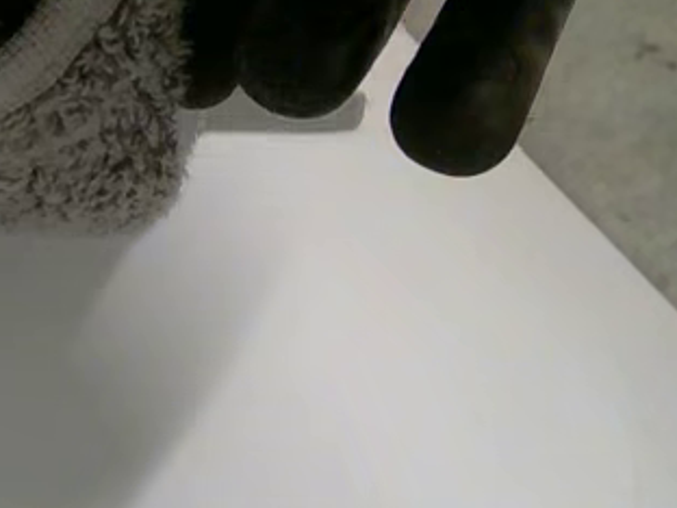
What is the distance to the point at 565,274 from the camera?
1.821ft

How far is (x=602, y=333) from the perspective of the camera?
537mm

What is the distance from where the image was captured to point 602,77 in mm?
614

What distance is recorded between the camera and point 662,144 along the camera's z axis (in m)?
0.62

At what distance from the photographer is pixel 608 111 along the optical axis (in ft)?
2.04

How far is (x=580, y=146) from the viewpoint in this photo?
63.7cm

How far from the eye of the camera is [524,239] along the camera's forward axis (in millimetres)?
545

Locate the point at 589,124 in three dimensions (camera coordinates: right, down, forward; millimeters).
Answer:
(172, -92, 629)

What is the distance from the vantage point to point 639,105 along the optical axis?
0.61m

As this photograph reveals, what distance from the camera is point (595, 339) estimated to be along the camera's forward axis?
0.53m

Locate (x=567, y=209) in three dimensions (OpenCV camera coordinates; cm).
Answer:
(15.6, -3.3, 62.9)

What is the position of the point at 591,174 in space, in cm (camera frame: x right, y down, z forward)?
(17.7, -5.8, 64.3)
